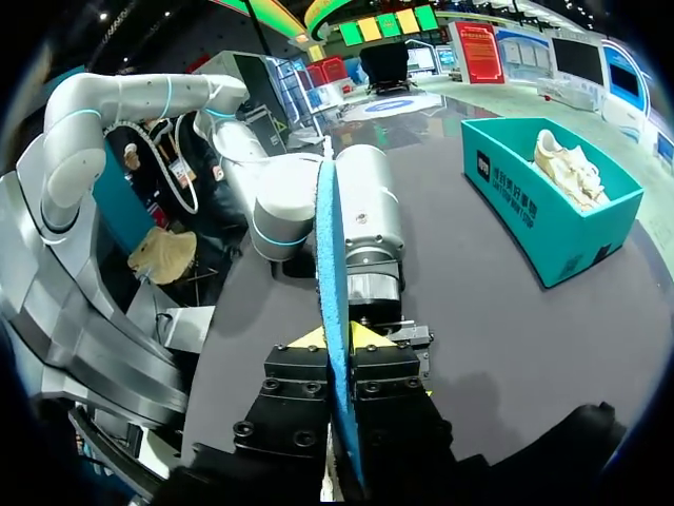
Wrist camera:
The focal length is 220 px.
Input: From this vantage point, how far off is the spot at pixel x=506, y=384 in millimetres? Just the number.
Output: 172
Input: What distance separates the spot at pixel x=196, y=317 from the camera in millimetres? Just the number.
Output: 736
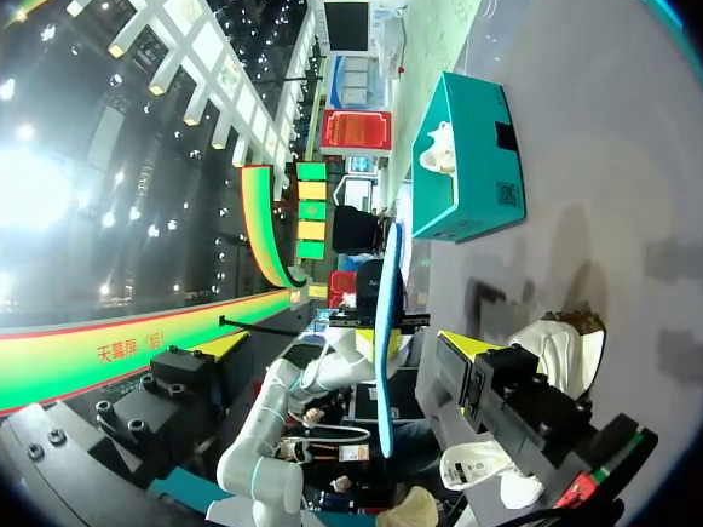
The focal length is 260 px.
Input: From this vantage point, how far off is the spot at pixel x=242, y=90 in millimetres? Just the number.
Output: 6119
Input: What distance separates the spot at pixel x=447, y=327 from the camera in millimetres? Just the number.
Output: 747
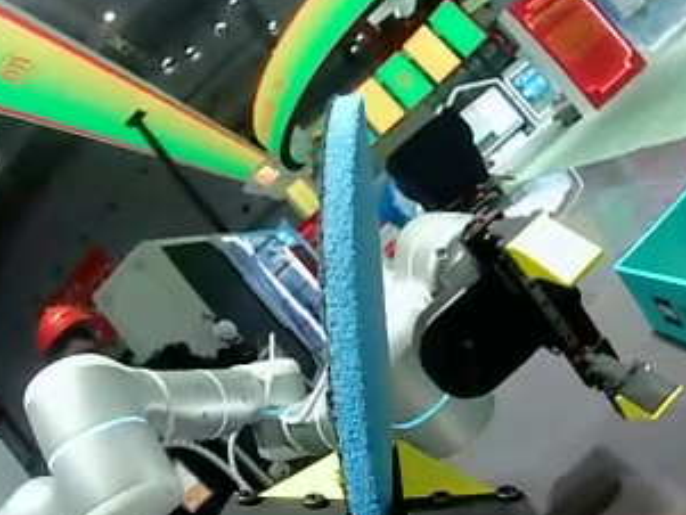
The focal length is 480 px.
Input: From this vantage point, how far off is the spot at pixel x=201, y=242 in millimetres? Just the number.
Output: 6325
Input: What distance separates the spot at pixel x=44, y=33 from the camera in millimetres? Just the number.
Output: 4563
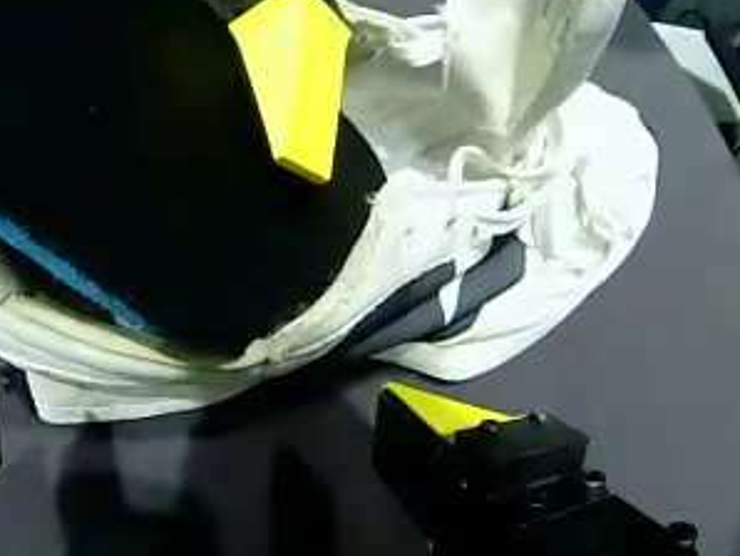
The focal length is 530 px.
Input: From this vantage point, how far off is the spot at pixel x=155, y=448 in millimetres? Just the number.
Output: 171
Input: What distance separates the spot at pixel x=162, y=500 from the camera in millimetres? Just the number.
Output: 165
